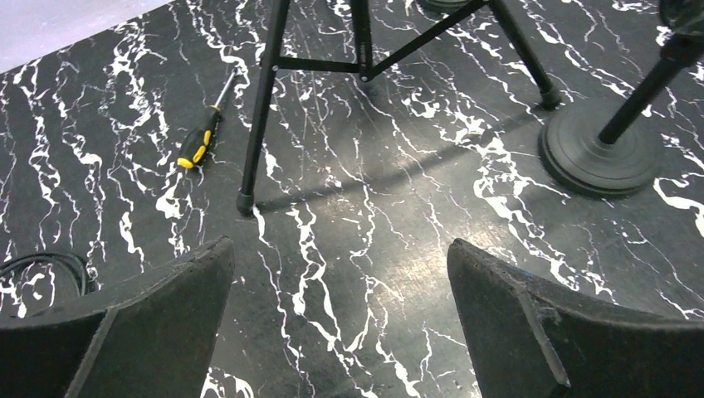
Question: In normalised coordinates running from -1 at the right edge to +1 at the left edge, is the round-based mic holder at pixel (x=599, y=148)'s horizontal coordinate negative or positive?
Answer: negative

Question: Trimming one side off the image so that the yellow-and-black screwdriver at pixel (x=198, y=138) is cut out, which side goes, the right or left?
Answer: left

